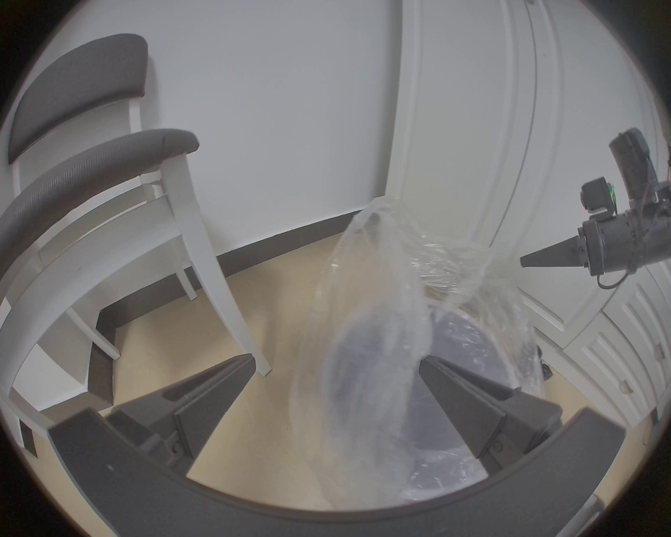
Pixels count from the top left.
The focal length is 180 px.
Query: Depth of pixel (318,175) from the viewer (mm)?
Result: roughly 649 mm
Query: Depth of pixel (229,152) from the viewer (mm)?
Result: roughly 410 mm
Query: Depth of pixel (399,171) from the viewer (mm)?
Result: roughly 549 mm
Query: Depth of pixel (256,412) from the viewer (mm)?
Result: roughly 286 mm
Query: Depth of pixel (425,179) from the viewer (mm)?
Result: roughly 496 mm
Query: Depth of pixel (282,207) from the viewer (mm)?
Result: roughly 627 mm
